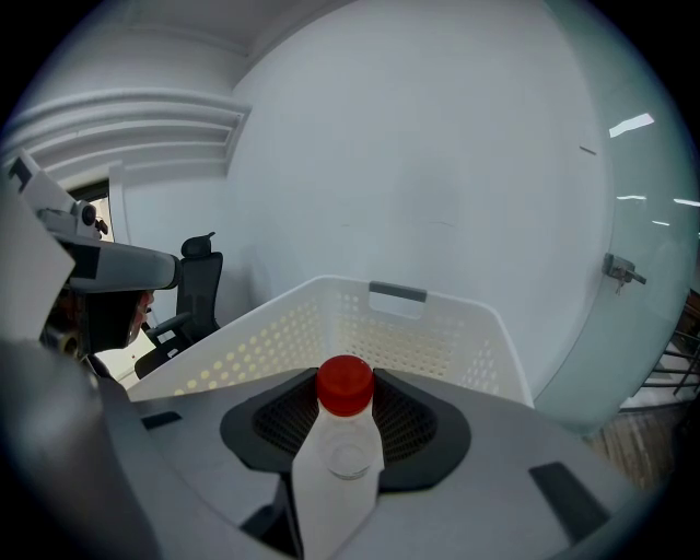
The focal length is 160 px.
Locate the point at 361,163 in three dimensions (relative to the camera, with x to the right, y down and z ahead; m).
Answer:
(0.065, -0.548, 0.639)

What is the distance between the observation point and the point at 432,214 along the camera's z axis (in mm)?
579

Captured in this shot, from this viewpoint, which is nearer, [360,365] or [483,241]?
[360,365]

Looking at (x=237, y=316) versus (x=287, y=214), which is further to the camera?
(x=237, y=316)

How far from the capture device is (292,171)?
833 millimetres

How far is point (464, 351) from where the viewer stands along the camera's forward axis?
7.44 inches

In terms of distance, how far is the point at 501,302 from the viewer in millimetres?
536

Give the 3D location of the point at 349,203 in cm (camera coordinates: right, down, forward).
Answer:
(1.3, -39.4, 74.2)

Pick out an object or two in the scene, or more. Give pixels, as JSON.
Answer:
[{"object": "clear bottle", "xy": [338, 470]}]

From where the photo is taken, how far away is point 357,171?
663 millimetres

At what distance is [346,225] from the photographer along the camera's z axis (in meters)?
0.79

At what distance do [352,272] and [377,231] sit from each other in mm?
256

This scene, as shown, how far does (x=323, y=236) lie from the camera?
88.8 centimetres

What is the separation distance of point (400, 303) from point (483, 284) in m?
0.38

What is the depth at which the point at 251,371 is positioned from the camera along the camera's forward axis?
0.17 meters

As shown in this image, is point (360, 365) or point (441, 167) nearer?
point (360, 365)

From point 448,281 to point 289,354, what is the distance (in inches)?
26.18

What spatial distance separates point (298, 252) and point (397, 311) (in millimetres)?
701
